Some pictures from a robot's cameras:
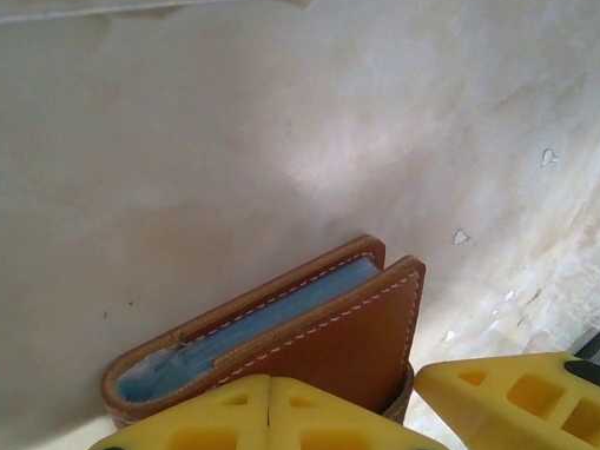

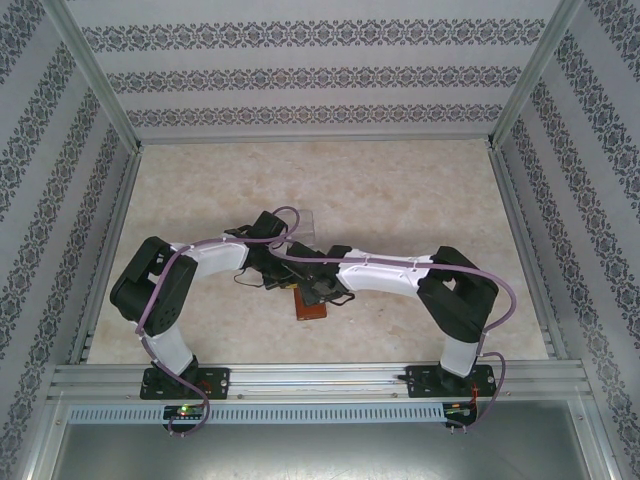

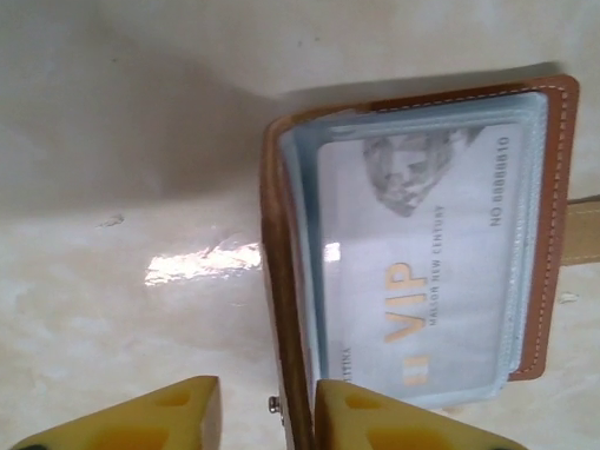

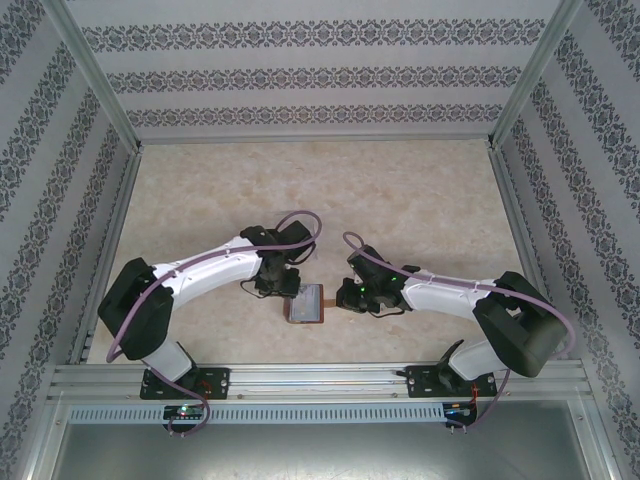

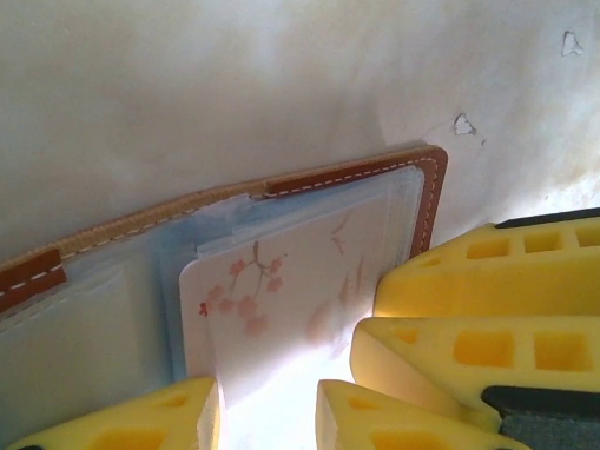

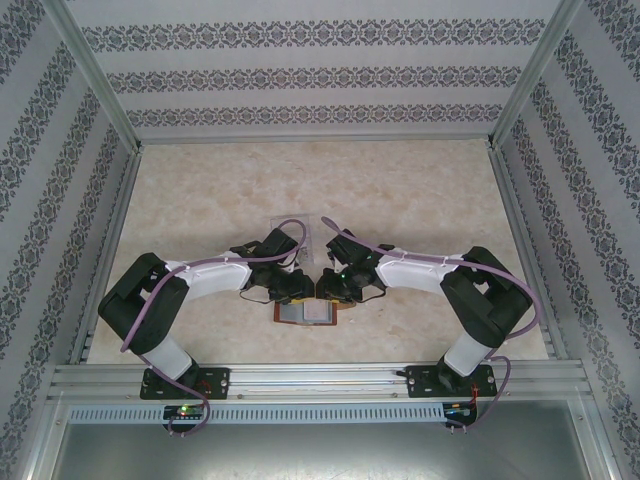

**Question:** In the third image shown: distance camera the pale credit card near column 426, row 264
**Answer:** The depth is 13.6 cm.

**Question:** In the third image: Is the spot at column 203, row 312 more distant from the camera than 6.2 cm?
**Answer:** yes

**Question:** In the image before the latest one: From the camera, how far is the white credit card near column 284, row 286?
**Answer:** Depth: 9.9 cm.

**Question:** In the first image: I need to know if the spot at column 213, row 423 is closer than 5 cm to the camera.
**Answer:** no

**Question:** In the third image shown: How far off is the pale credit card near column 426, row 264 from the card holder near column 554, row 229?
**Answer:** approx 4.7 cm

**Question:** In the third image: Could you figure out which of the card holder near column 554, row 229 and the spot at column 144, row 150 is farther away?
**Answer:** That's the card holder near column 554, row 229.

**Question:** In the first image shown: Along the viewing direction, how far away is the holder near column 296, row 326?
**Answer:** 9.4 cm.

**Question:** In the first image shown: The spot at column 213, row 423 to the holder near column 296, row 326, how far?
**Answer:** Roughly 2.9 cm.

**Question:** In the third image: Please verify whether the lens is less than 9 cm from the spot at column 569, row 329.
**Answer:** no

